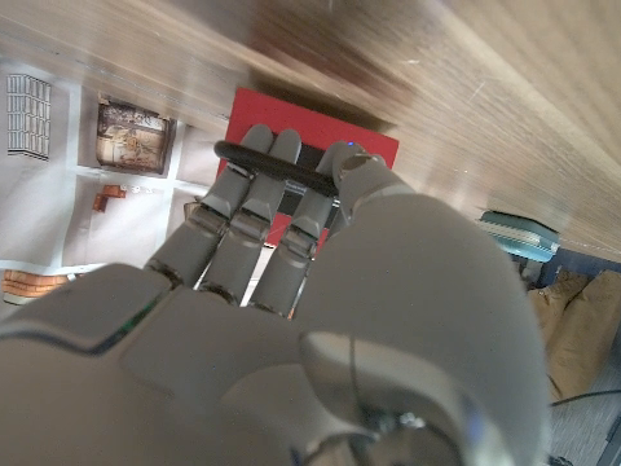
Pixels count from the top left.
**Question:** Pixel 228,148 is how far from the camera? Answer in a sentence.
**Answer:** Pixel 228,148 lies at roughly 5.4 inches from the camera.

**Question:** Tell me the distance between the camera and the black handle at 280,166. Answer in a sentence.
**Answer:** Along the camera's viewing axis, the black handle at 280,166 is 5.5 inches out.

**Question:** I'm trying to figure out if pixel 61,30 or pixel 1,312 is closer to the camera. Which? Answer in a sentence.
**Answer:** For pixel 61,30 versus pixel 1,312, closer to the camera is pixel 61,30.

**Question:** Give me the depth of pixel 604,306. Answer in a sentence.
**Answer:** Pixel 604,306 is at a depth of 57.0 inches.

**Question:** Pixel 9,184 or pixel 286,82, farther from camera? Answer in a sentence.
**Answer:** Of pixel 9,184 and pixel 286,82, the camera is farther from pixel 9,184.

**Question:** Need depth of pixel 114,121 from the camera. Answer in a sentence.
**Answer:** Looking through the camera, pixel 114,121 is about 22.0 inches away.

